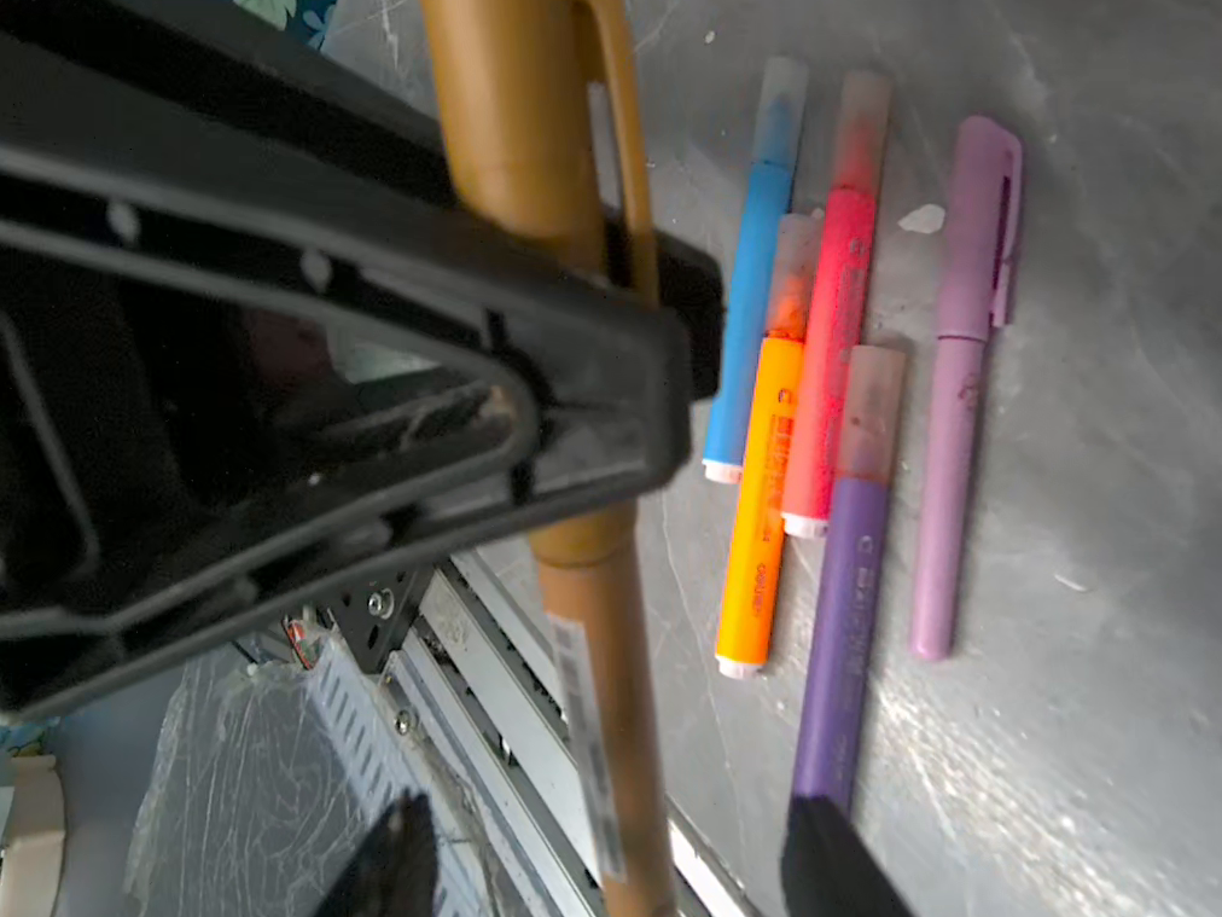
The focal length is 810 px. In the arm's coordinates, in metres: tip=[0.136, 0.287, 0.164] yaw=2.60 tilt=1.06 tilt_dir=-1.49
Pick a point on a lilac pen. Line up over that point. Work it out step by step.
Lilac pen: at (962, 389)
Going straight down, the gripper lands at: (635, 826)
Error right in the image ≈ -0.002 m
Error up in the image ≈ 0.081 m
Image right, in the arm's axes = (cos(yaw), sin(yaw)) = (cos(2.60), sin(2.60)) = (-0.857, 0.516)
Image up, in the arm's axes = (-sin(yaw), cos(yaw)) = (-0.516, -0.857)
Move = error right × image right + error up × image up = -0.002 × (-0.857, 0.516) + 0.081 × (-0.516, -0.857) = (-0.040, -0.070) m
Goal = tip + move = (0.136, 0.287) + (-0.040, -0.070) = (0.096, 0.217) m
Length of the move = √((-0.040)² + (-0.070)²) = 0.081 m
Lined up already (within 0.02 m)? 0.081 ≥ 0.02, so no
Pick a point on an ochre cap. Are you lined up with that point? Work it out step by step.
Ochre cap: at (507, 74)
Going straight down, the gripper lands at: (635, 826)
Error right in the image ≈ 0.029 m (measured parallel to the ground, though from here the point appears left of the landing spot)
Error up in the image ≈ 0.063 m
Image right, in the arm's axes = (cos(yaw), sin(yaw)) = (cos(2.60), sin(2.60)) = (-0.857, 0.516)
Image up, in the arm's axes = (-sin(yaw), cos(yaw)) = (-0.516, -0.857)
Move = error right × image right + error up × image up = 0.029 × (-0.857, 0.516) + 0.063 × (-0.516, -0.857) = (-0.057, -0.039) m
Goal = tip + move = (0.136, 0.287) + (-0.057, -0.039) = (0.079, 0.248) m
Length of the move = √((-0.057)² + (-0.039)²) = 0.069 m
Lined up (within 0.02 m)? 0.069 ≥ 0.02, so no
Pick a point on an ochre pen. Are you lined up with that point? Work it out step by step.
Ochre pen: at (600, 675)
Going straight down, the gripper lands at: (635, 826)
Error right in the image ≈ 0.006 m (measured parallel to the ground, though from here the point appears left of the landing spot)
Error up in the image ≈ 0.017 m
Image right, in the arm's axes = (cos(yaw), sin(yaw)) = (cos(2.60), sin(2.60)) = (-0.857, 0.516)
Image up, in the arm's axes = (-sin(yaw), cos(yaw)) = (-0.516, -0.857)
Move = error right × image right + error up × image up = 0.006 × (-0.857, 0.516) + 0.017 × (-0.516, -0.857) = (-0.014, -0.011) m
Goal = tip + move = (0.136, 0.287) + (-0.014, -0.011) = (0.122, 0.276) m
Length of the move = √((-0.014)² + (-0.011)²) = 0.018 m
Lined up (within 0.02 m)? 0.018 < 0.02, so yes
